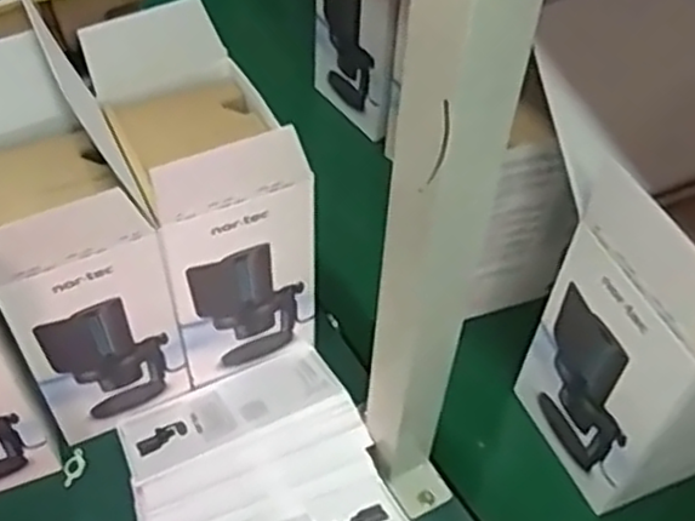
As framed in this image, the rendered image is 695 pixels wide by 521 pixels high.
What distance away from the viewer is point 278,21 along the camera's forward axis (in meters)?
1.255

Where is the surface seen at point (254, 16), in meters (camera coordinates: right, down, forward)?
(-0.147, -0.385, 1.253)

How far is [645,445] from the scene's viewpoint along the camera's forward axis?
0.595 m

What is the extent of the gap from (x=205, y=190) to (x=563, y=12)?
28.4cm

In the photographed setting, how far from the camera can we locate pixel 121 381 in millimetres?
645

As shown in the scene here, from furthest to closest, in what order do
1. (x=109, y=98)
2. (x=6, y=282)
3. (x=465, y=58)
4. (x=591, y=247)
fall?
(x=109, y=98), (x=591, y=247), (x=6, y=282), (x=465, y=58)

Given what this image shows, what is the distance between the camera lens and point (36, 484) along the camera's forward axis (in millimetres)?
664

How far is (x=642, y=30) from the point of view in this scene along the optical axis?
1.909 feet

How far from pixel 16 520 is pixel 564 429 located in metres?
0.444

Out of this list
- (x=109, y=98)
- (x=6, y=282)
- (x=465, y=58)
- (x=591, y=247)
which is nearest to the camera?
(x=465, y=58)

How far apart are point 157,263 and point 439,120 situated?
264 millimetres

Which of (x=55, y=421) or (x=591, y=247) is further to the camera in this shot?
(x=55, y=421)

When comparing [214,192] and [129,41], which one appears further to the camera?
[129,41]

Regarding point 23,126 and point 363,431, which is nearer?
point 23,126

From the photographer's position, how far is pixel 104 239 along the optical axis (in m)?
0.510

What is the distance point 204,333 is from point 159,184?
194 millimetres

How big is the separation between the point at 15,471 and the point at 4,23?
1.171ft

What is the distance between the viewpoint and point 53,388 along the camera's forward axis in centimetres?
61.0

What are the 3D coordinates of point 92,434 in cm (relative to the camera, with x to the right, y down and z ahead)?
(-21.7, 14.9, 68.3)

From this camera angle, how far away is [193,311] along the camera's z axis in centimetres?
62.2

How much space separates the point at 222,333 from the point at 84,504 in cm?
17.8

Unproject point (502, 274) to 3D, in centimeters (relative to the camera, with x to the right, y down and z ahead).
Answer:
(12.9, 1.0, 73.6)

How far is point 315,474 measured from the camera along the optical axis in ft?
2.103
